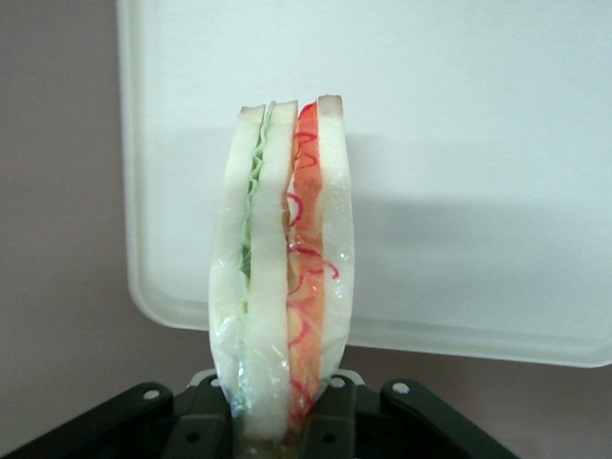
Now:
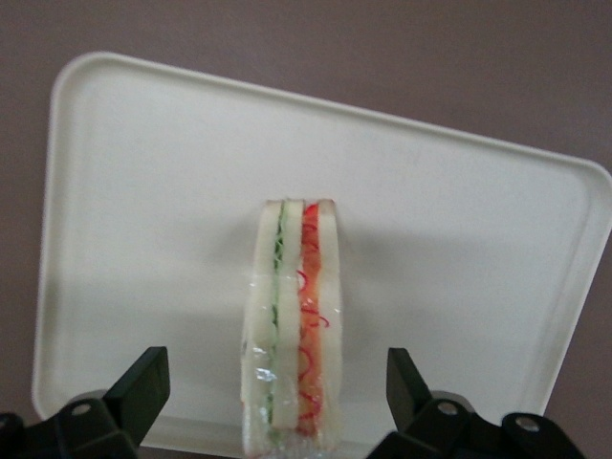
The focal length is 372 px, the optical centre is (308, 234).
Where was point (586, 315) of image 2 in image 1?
out of view
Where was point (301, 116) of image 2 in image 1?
out of view
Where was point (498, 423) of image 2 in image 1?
on the gripper
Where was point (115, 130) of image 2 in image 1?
out of view
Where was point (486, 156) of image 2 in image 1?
out of view
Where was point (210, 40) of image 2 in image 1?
out of view
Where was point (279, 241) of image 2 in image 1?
moved
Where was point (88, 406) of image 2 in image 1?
on the gripper
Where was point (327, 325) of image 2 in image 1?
moved
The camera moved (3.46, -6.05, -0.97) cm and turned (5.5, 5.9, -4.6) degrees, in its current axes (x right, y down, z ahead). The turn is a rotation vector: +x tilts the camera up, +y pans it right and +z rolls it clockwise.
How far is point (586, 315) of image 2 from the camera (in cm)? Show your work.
In image 1: out of view, so can't triangulate
Depth by eye ≈ 28.5 cm
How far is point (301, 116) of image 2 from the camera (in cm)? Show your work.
In image 1: out of view, so can't triangulate
Depth by eye ≈ 24.2 cm
